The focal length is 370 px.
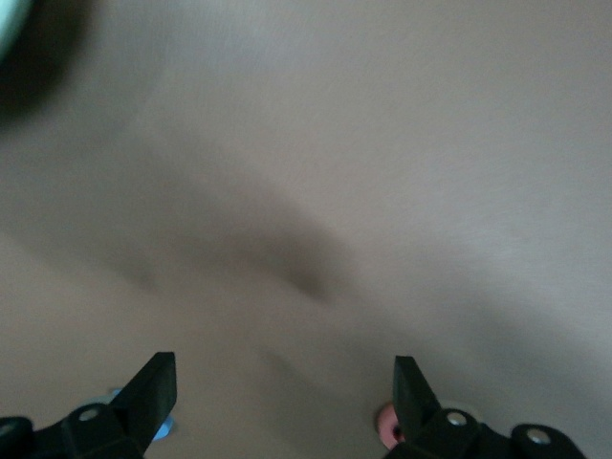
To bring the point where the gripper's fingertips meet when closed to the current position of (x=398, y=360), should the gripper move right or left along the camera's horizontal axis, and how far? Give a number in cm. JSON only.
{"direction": "right", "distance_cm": 4.5}

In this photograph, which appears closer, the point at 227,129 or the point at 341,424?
the point at 227,129

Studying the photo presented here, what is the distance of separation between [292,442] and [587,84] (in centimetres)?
26.2

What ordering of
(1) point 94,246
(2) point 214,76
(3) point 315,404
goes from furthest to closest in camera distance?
(3) point 315,404
(1) point 94,246
(2) point 214,76

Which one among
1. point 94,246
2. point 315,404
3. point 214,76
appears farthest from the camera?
point 315,404

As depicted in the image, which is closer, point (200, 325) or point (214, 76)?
point (214, 76)

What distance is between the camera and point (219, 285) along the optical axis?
0.213m

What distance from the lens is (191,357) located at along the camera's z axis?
226mm

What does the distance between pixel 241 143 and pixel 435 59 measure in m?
0.104

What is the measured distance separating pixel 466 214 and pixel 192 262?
15.3 centimetres

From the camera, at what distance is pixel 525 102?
0.182 metres

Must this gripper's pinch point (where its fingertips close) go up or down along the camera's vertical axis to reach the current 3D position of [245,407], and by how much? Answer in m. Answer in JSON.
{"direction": "down", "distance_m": 0.048}

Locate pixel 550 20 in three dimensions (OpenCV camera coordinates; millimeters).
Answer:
(113, -100, 172)

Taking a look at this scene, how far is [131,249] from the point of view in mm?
210

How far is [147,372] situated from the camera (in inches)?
5.13

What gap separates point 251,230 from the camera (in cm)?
20.4

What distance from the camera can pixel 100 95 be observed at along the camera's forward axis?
188 mm

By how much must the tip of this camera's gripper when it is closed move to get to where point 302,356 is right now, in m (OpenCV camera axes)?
(0.006, 0.012, 0.058)

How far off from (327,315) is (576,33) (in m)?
0.187

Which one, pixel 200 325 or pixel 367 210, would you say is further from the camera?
pixel 200 325

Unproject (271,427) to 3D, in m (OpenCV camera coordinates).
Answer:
(-0.024, 0.125, 0.237)

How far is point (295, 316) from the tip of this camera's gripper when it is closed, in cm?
5.4

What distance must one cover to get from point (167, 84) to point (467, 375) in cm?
23.4

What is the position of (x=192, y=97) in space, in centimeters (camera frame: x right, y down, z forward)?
(-5.9, -6.9, 18.7)

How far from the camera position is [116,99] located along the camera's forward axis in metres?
0.189

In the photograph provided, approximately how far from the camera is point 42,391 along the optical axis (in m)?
0.237

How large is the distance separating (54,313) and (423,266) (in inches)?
8.68
